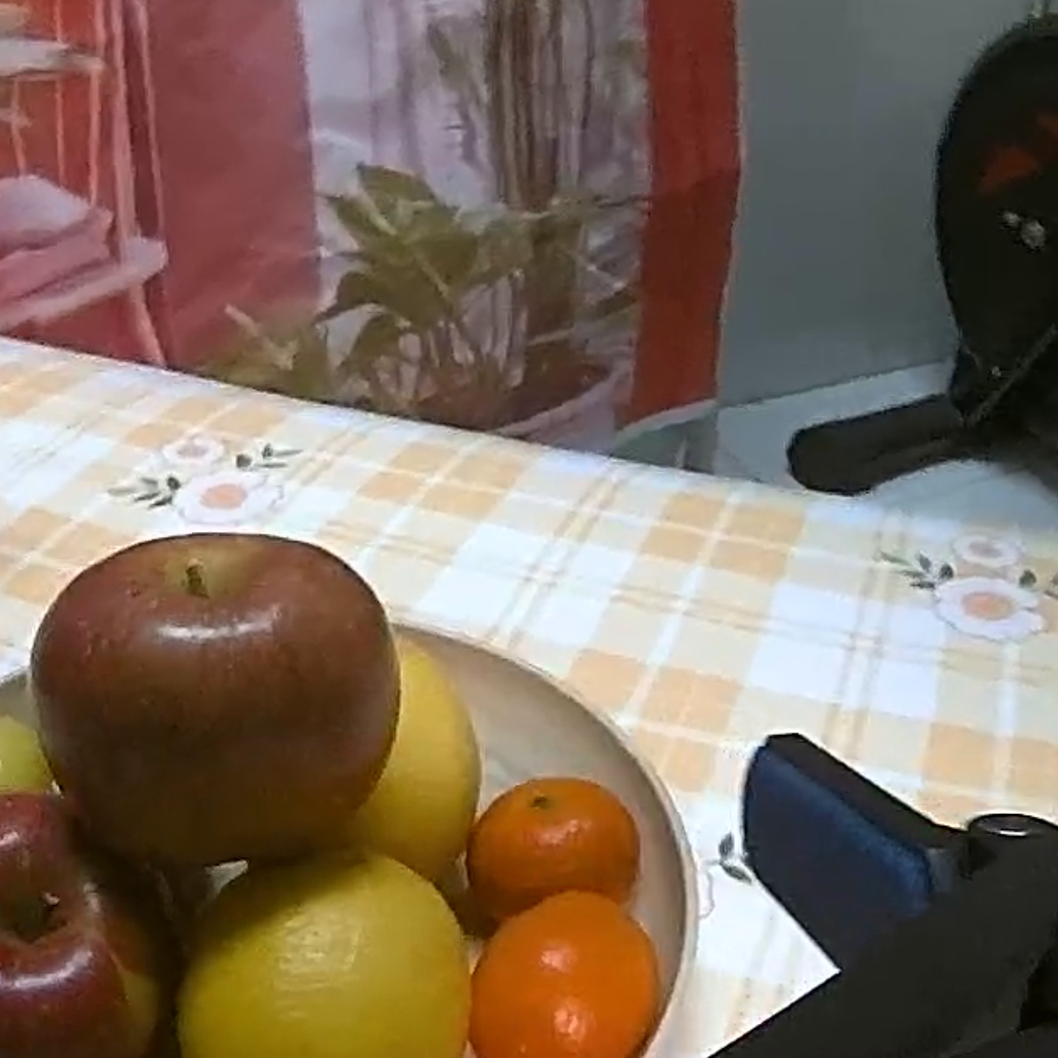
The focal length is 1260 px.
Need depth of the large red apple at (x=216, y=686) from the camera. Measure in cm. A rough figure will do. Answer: 20 centimeters
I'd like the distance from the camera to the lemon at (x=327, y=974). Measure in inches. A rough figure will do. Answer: 8 inches
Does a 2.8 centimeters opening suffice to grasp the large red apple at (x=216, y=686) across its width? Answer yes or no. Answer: no
